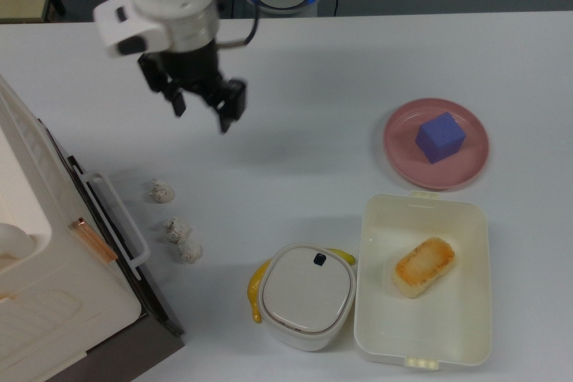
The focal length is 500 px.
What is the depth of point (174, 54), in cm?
56.0
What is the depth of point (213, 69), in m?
0.606
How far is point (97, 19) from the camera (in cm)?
52.8
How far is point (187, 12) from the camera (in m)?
0.510
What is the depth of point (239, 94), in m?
0.634
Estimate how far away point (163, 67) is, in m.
0.589
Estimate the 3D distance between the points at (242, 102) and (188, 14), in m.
0.169
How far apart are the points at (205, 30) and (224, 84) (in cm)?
9.3
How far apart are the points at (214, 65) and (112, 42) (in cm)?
12.4
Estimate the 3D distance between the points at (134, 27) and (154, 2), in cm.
3.8
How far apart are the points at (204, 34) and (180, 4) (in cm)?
4.9
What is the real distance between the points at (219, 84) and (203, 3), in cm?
12.3
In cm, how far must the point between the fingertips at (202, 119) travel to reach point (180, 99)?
4.0
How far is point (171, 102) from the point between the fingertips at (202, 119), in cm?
5.0
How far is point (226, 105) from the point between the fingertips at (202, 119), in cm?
6.5
